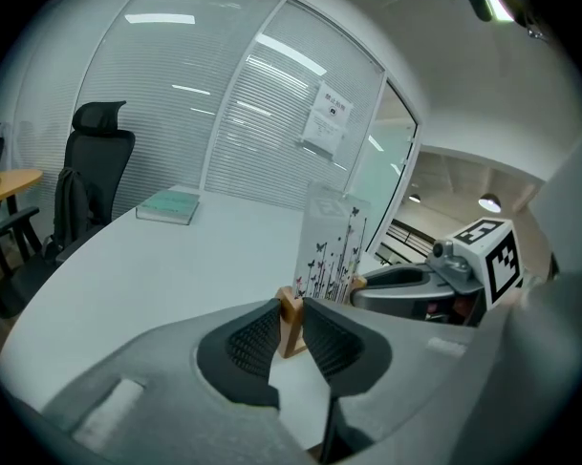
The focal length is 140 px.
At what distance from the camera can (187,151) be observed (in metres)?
0.680

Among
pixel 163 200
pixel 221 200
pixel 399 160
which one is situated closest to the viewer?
pixel 163 200

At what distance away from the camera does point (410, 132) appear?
1.340 m

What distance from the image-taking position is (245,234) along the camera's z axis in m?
0.480

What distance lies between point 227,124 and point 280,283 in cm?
91.6

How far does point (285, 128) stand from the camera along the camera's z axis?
0.828 meters

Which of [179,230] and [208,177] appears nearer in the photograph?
[179,230]

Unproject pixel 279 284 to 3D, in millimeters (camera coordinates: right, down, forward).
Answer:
(-26, 118, 319)

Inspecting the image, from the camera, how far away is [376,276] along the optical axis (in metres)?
0.169

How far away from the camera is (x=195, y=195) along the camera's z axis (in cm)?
56.2

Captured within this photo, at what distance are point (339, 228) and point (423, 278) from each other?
0.410 ft

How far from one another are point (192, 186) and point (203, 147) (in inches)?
9.75

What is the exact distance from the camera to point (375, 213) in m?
1.660

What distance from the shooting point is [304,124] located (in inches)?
33.70

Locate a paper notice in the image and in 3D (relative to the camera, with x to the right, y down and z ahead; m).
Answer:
(330, 118), at (0.290, -0.851, 0.885)

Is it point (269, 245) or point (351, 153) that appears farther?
point (351, 153)

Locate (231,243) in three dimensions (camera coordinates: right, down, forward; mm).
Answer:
(-172, 34, 402)

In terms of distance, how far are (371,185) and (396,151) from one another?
1.999 feet
